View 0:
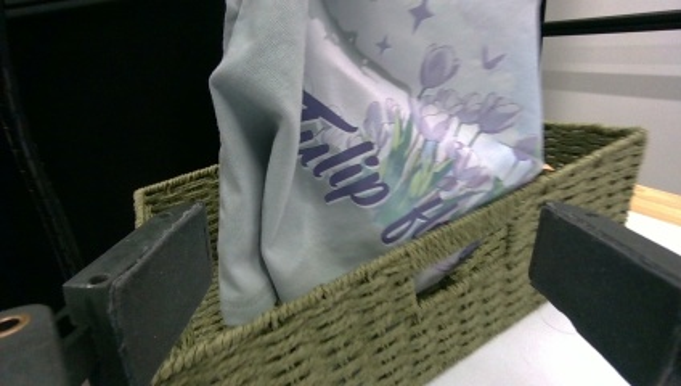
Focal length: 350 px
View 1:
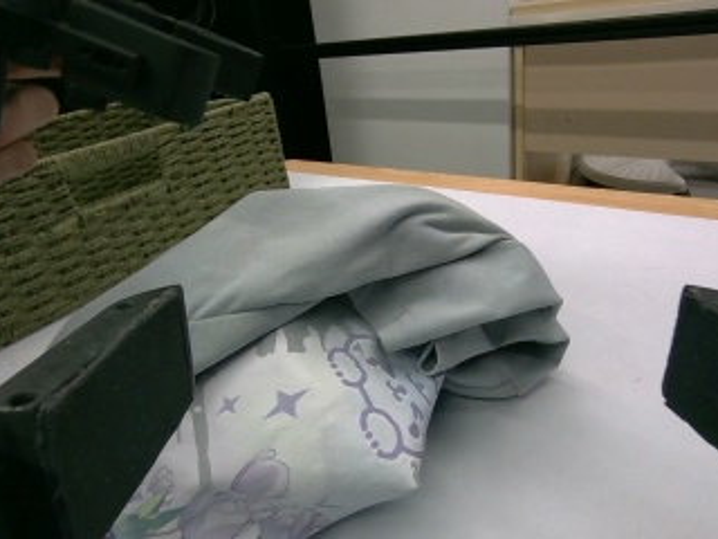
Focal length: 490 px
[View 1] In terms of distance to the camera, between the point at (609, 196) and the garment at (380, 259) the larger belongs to the point at (609, 196).
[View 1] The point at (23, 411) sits 5.8 cm from the camera.
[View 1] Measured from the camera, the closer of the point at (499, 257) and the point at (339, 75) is the point at (499, 257).
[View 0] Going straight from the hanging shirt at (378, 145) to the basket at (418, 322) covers 11.7 cm.
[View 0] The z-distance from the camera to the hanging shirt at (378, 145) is 17.8 cm.
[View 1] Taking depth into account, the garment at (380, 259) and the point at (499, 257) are 5.4 cm apart.
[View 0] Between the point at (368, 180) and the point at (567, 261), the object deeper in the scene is the point at (368, 180).
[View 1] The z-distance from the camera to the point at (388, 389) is 19.3 cm.
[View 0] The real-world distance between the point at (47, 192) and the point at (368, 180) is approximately 19.2 cm.
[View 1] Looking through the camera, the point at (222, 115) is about 49.2 cm away.
